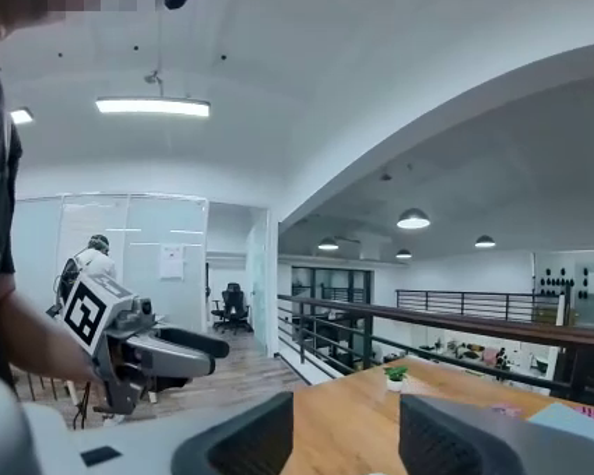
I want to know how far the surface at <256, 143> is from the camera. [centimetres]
340.9
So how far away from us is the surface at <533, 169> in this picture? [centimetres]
235.9
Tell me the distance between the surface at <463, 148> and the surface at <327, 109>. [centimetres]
220.9
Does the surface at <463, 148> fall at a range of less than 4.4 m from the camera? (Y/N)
Y
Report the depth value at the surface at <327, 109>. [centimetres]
231.8
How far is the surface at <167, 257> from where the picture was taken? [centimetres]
275.7
